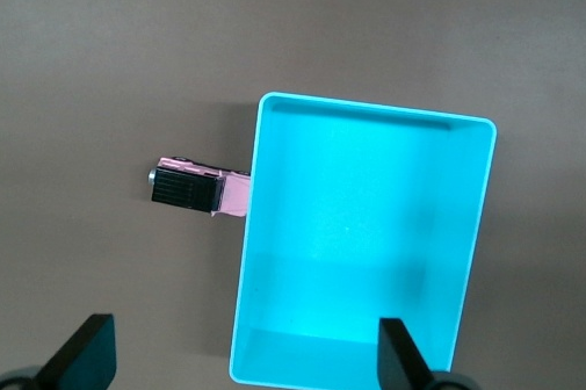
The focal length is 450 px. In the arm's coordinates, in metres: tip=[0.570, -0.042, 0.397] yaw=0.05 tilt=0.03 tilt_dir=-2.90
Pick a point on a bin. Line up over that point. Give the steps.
Bin: at (463, 218)
Where the gripper would land: (277, 170)
Gap right in the picture: about 0.196 m
Gap up in the picture: about -0.038 m
Picture right, in the arm's axes = (cos(yaw), sin(yaw)) = (cos(0.05), sin(0.05)) = (0.999, 0.050)
Picture up, in the arm's axes = (-sin(yaw), cos(yaw)) = (-0.050, 0.999)
Move = gap right * picture right + gap up * picture up = 0.196 * (0.999, 0.050) + (-0.038) * (-0.050, 0.999) = (0.198, -0.028) m
Target = tip + move = (0.570, -0.042) + (0.198, -0.028) = (0.768, -0.070) m
Distance to move = sqrt(0.198^2 + (-0.028)^2) = 0.200 m
Lined up before the move (within 0.02 m)? 0.200 >= 0.02, so no
